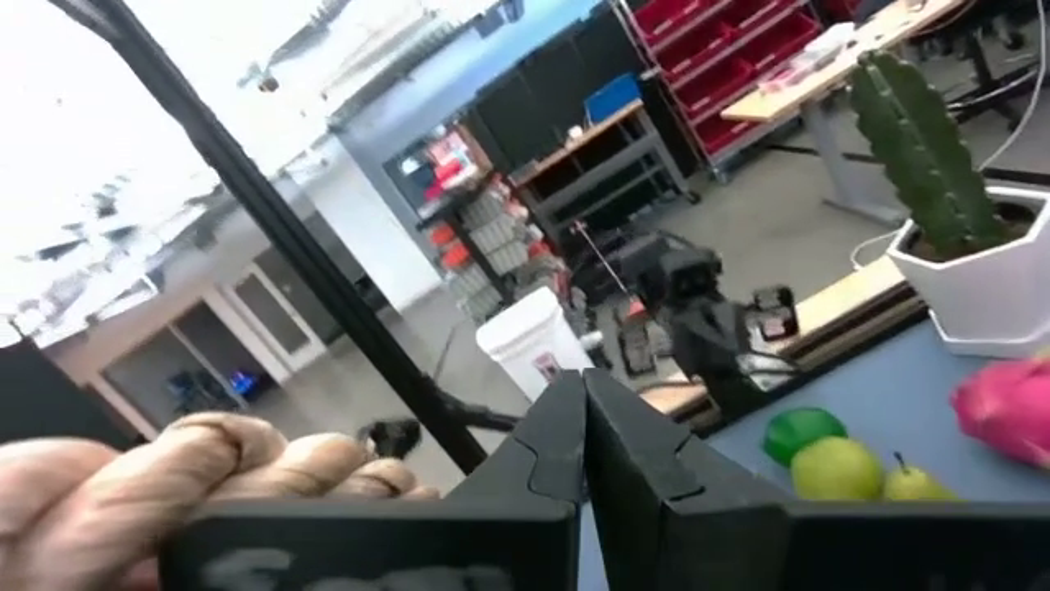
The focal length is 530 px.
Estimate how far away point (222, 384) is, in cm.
487.7
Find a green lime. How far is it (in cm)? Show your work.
Location: (799, 426)
Edge pixels: (764, 451), (831, 415)
Size in the image = sqrt((831 - 764)**2 + (451 - 415)**2) = 76 px
True size ~ 8.0 cm
Distance from the camera = focal length * true size / size in the image = 530 * 8.0 / 76 = 55.8 cm
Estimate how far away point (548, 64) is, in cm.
439.5
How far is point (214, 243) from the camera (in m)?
4.69
